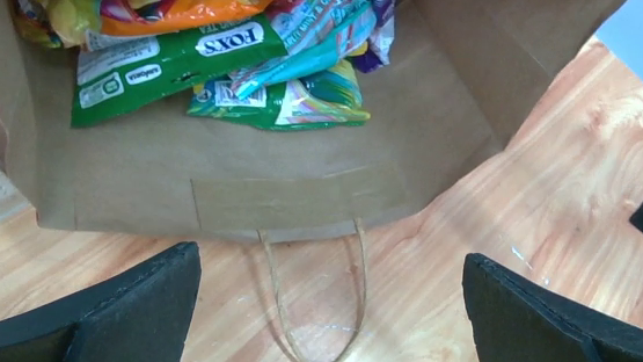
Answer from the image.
Q: Please estimate the fingertips' distance from the green packet @ (x=162, y=63). Use mm. Answer in JSON.
A: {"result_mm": 201}
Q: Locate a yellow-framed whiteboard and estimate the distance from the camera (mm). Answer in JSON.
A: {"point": null, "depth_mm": null}
Q: Locate the loop handle and estimate the distance from the camera (mm). Answer in JSON.
A: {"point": [312, 313], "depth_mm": 312}
